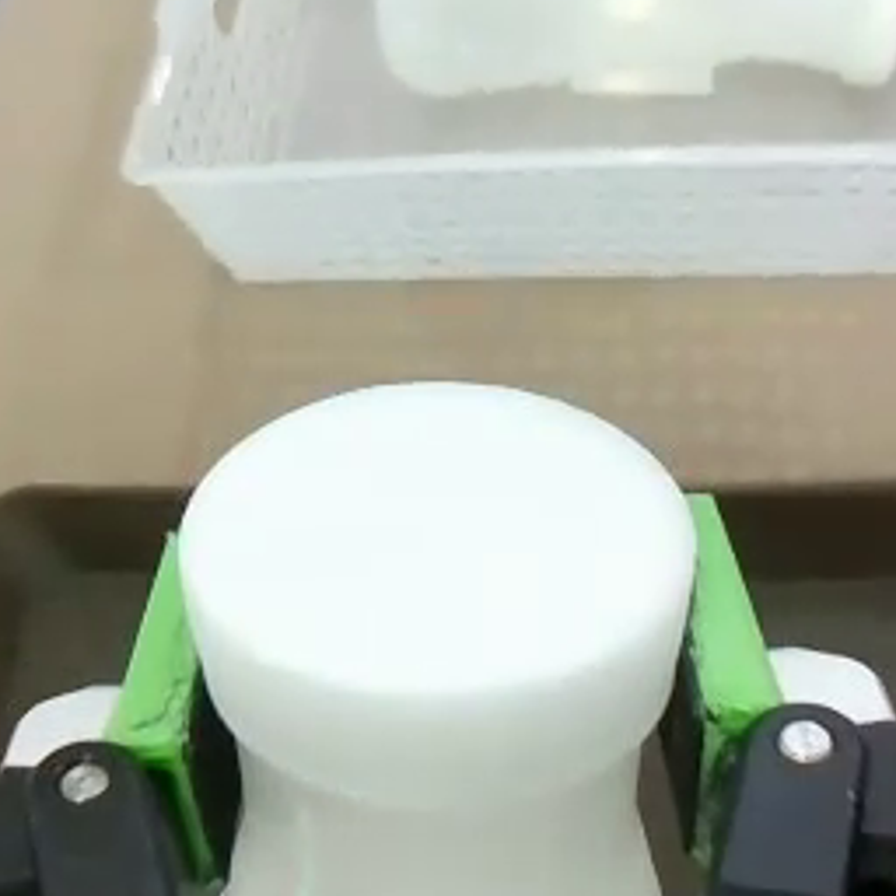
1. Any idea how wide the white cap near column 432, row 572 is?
47 mm.
